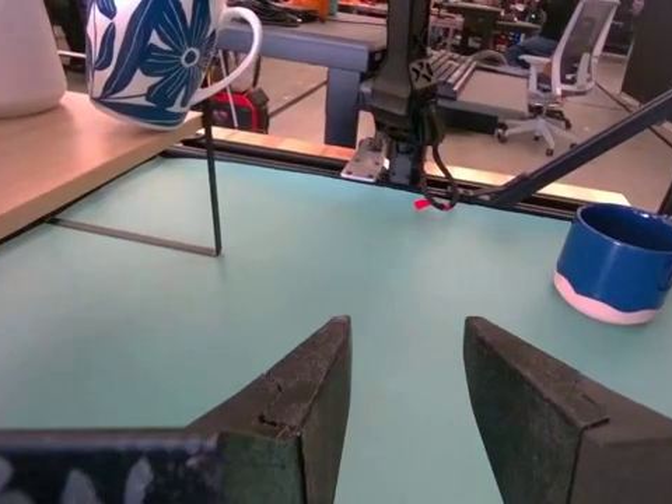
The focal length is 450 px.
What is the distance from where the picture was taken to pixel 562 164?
56.2 centimetres

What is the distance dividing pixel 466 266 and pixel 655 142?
13.854 feet

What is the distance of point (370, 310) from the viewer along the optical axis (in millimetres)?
418

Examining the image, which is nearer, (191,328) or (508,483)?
(508,483)

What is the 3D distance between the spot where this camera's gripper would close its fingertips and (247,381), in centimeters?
25.8

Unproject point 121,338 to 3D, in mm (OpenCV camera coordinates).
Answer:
(-170, 69, 371)

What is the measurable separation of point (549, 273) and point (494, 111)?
0.586m

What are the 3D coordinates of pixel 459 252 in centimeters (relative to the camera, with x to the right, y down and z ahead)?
(14.3, 0.1, 51.1)

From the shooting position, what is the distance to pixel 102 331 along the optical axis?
378 millimetres

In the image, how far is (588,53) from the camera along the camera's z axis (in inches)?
135.93

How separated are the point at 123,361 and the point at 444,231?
0.370 meters

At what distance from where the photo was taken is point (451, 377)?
354 millimetres

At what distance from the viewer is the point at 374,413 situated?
321 millimetres

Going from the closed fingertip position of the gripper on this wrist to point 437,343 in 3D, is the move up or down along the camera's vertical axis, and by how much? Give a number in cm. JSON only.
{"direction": "down", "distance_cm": 5.9}

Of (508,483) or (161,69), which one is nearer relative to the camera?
(508,483)

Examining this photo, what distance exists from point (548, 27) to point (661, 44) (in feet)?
2.989

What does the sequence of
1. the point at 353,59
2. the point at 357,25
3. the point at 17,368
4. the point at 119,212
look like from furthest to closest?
the point at 357,25, the point at 353,59, the point at 119,212, the point at 17,368

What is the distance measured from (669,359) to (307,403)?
1.460 ft

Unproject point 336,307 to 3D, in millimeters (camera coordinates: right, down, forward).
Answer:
(2, 51, 419)

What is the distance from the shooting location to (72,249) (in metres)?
0.473

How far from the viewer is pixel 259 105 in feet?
10.313

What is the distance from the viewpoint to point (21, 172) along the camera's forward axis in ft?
0.910

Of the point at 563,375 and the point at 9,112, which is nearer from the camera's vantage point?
the point at 563,375

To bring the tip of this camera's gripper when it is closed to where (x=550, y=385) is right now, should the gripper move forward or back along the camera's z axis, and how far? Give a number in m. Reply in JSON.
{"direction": "back", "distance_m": 0.041}

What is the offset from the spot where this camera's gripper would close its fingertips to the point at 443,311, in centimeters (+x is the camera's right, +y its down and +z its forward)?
(8.4, 3.6, 31.3)

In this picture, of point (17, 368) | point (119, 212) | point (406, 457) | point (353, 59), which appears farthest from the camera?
point (353, 59)

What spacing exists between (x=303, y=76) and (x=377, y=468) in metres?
4.204
